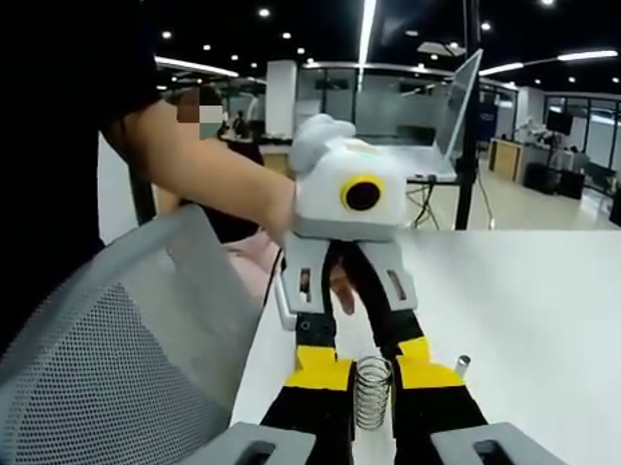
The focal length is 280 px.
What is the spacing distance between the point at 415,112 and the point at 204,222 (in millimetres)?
5694

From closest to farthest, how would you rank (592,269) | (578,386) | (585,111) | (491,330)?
1. (578,386)
2. (491,330)
3. (592,269)
4. (585,111)

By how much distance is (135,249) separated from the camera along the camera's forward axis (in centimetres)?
24.2

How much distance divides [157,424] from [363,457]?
0.179m

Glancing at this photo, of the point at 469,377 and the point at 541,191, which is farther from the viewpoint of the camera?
the point at 541,191

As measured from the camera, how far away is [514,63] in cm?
379.3

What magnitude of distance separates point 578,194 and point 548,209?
4.983ft

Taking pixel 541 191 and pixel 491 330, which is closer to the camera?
pixel 491 330

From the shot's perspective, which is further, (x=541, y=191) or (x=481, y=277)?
(x=541, y=191)

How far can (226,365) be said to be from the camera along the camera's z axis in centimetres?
28.8

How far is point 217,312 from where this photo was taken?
31.3 centimetres

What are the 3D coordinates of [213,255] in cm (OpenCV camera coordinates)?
(-12.1, 2.8, 33.7)

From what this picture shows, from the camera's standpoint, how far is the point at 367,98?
523.1 cm

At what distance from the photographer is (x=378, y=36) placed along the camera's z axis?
4272mm

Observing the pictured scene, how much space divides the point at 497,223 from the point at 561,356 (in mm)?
2851

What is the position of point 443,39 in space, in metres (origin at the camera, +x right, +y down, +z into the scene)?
(2.224, -3.593, 3.875)

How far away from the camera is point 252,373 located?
0.923 ft

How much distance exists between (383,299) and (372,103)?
19.121 feet

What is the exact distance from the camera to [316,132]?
0.609 feet

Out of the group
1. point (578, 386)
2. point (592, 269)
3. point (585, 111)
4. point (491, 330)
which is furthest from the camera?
point (585, 111)

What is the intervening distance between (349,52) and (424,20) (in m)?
1.903

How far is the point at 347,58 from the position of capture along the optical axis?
16.914 feet

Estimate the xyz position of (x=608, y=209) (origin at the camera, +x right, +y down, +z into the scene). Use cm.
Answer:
(476.1, -43.4, 266.7)
